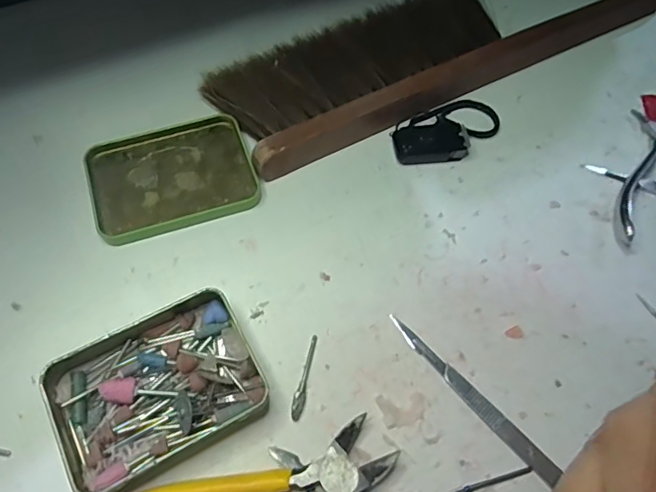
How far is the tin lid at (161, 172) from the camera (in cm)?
31.9
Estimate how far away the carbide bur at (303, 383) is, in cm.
26.6
